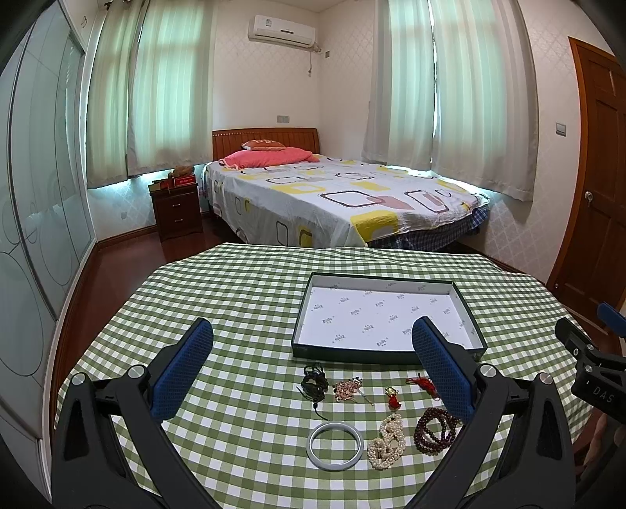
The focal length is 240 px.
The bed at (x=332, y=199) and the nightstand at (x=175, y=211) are 165.2 cm apart.
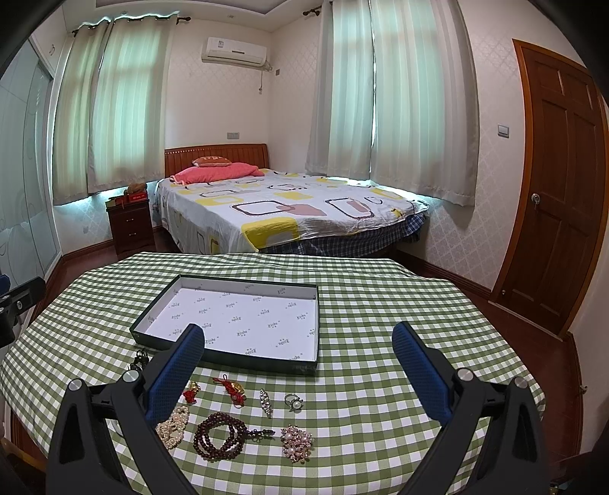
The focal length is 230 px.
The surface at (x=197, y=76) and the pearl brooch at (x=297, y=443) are 320.5 cm apart.
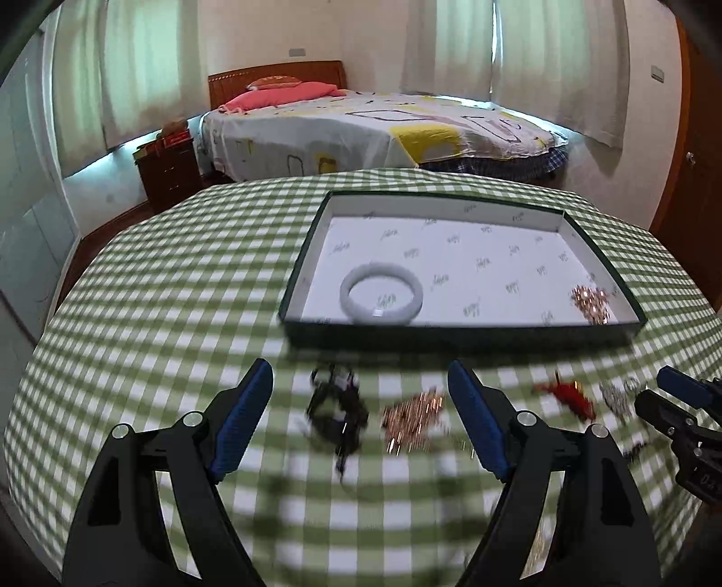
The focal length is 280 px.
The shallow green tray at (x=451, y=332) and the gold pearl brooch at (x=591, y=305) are 17.5 cm apart.
